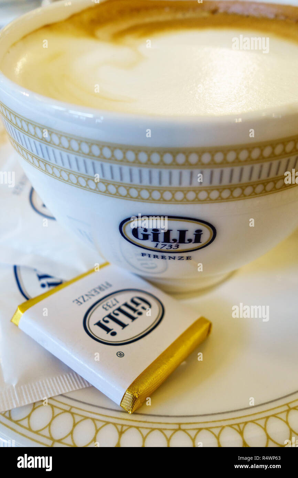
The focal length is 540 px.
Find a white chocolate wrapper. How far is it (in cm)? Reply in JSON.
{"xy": [114, 332], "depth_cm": 12.0}
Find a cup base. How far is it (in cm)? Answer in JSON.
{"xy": [187, 283], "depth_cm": 13.4}
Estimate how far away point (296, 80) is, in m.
0.115
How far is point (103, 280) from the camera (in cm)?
13.4
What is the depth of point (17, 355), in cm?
11.7
